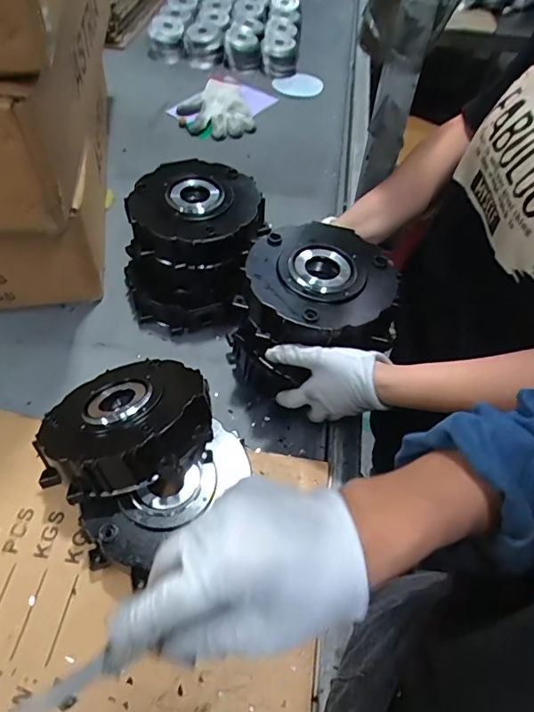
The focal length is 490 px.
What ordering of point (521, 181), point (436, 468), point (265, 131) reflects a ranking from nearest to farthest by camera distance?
1. point (436, 468)
2. point (521, 181)
3. point (265, 131)

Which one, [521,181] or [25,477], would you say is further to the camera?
[25,477]

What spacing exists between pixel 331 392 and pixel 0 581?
0.38 m

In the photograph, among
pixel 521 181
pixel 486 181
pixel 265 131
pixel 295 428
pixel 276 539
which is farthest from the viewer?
pixel 265 131

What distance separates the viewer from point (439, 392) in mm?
469

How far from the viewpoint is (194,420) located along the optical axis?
49.6 centimetres

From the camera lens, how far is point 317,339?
518 mm

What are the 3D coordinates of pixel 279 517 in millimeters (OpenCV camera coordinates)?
(6, 78, 238)

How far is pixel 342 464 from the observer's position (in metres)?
0.58

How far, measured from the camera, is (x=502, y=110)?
0.53 meters

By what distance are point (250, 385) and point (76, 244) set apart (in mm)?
282

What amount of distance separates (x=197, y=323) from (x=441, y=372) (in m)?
0.33

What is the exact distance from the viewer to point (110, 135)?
3.247 feet

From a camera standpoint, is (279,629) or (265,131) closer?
(279,629)

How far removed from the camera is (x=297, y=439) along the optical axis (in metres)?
0.61

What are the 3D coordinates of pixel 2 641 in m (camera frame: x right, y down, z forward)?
(-0.243, 0.262, 0.453)

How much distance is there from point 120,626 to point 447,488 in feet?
0.61

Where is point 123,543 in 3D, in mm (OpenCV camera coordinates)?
(-135, 176, 462)

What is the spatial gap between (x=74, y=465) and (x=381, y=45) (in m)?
0.55

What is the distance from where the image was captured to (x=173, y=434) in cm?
47.8

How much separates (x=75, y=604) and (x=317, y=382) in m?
0.32

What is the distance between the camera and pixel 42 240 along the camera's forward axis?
584 mm

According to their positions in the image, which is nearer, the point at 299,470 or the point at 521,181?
the point at 521,181
